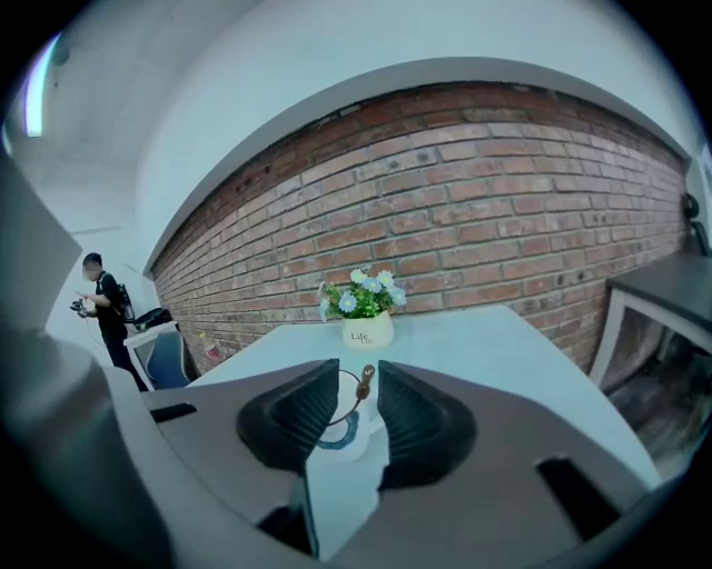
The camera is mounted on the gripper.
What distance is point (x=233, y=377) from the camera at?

33.0 cm

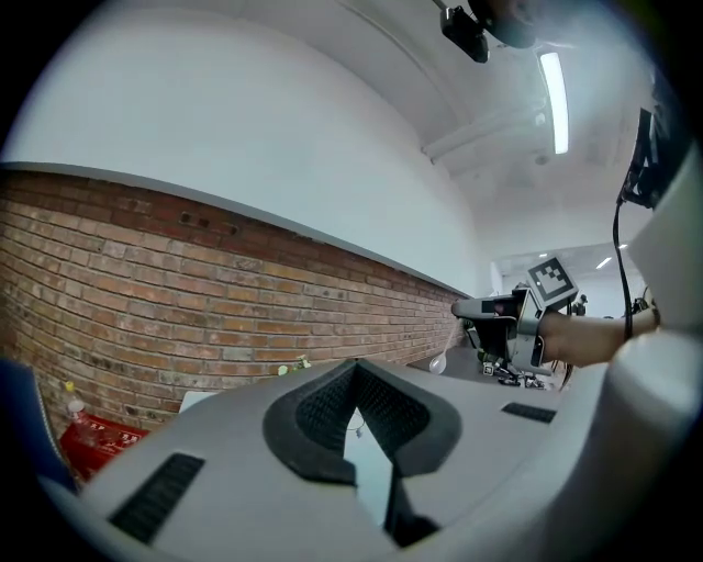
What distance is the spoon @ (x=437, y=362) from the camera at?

22.6 cm

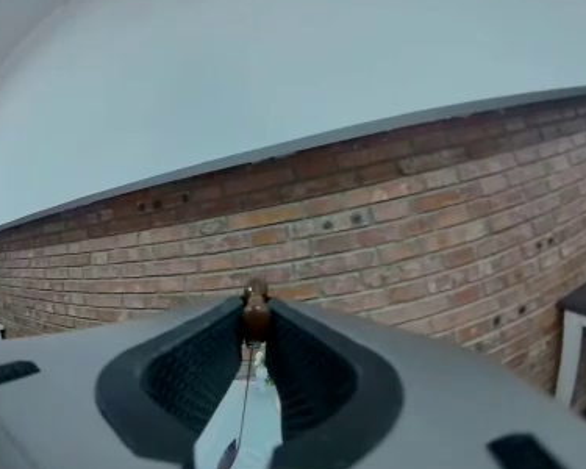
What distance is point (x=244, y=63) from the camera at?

55.5 cm

